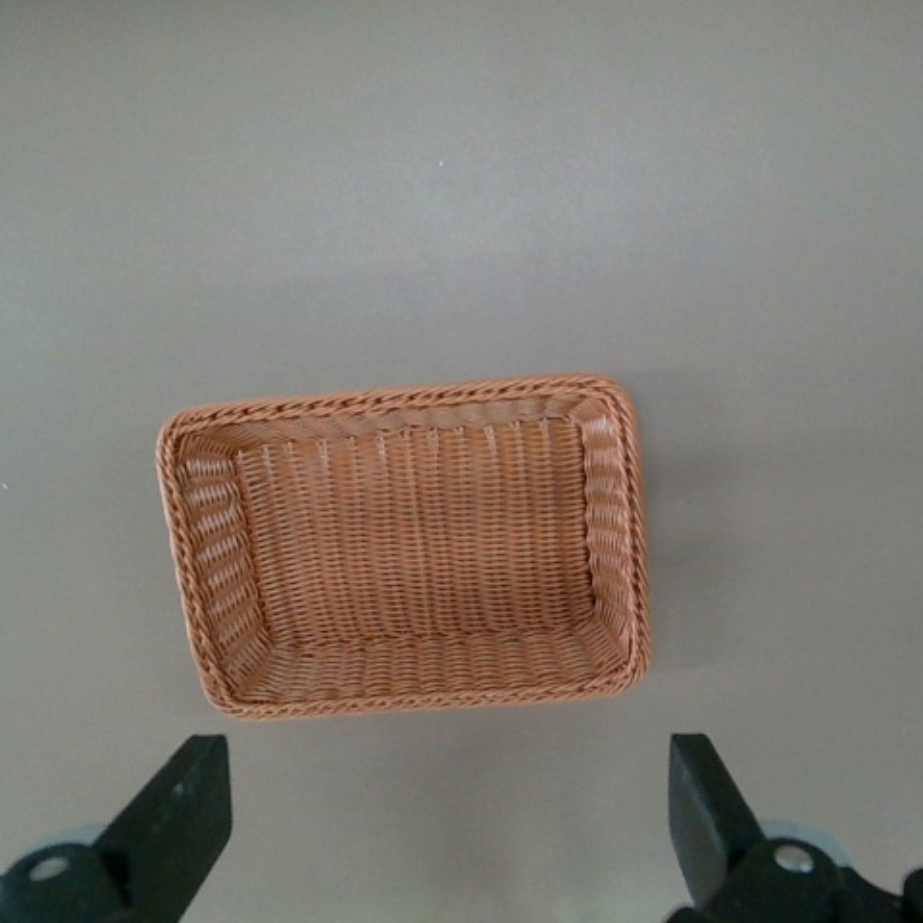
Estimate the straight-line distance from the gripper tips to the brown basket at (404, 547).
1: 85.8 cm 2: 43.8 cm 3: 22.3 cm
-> 2
